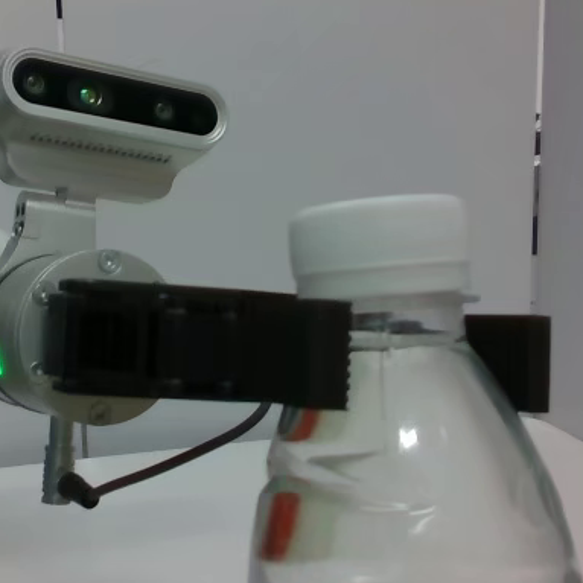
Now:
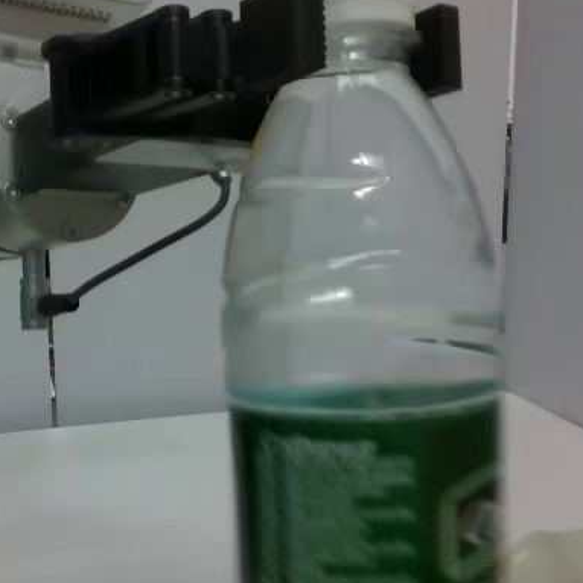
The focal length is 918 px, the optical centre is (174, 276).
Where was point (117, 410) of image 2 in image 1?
[147, 440]
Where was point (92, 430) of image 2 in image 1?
[121, 461]
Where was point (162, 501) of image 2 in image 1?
[191, 538]
